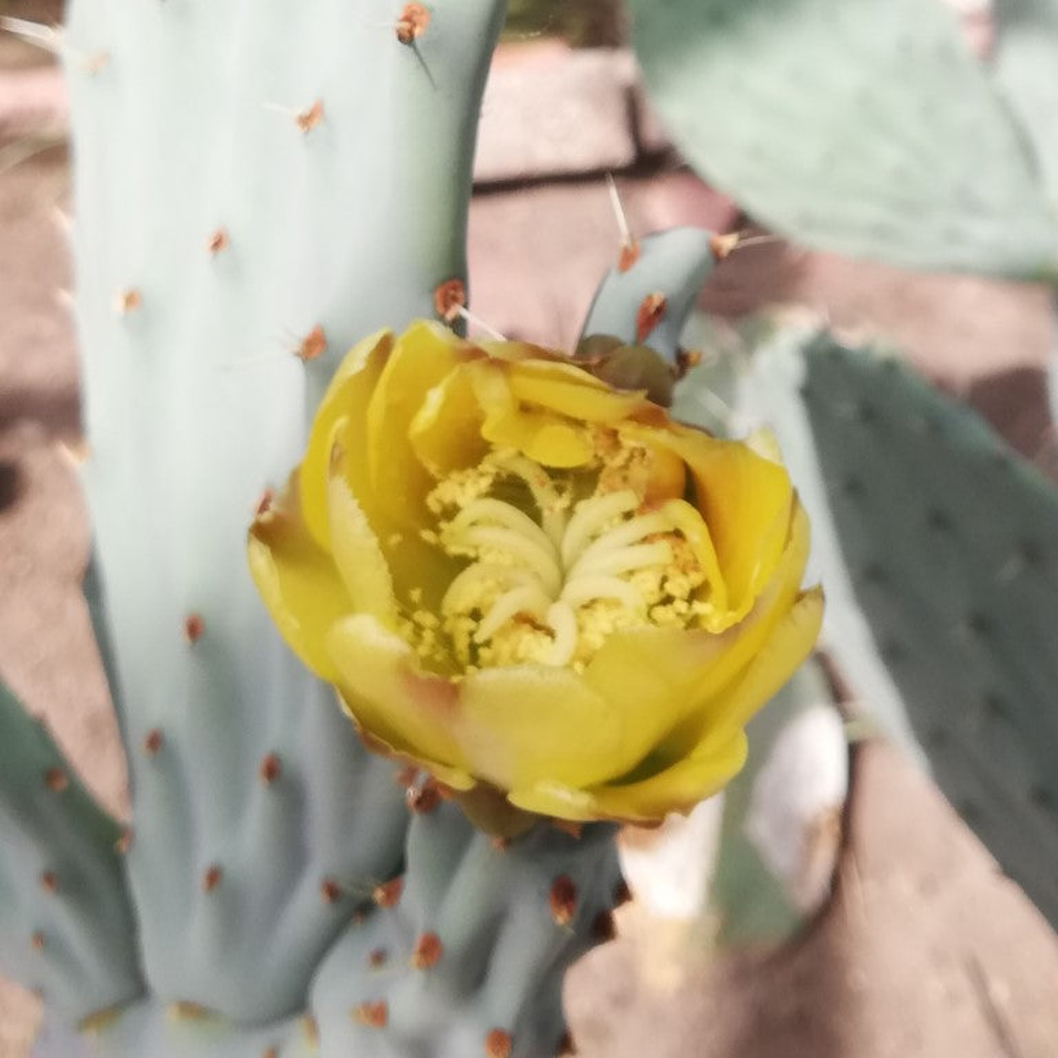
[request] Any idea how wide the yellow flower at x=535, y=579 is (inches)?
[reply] Around 2.5 inches
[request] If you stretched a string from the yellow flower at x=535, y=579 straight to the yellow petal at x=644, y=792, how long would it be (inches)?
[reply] Around 1.2 inches
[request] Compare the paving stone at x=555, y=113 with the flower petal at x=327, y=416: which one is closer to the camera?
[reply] The flower petal
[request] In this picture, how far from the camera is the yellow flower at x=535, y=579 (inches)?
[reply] Around 8.5 inches
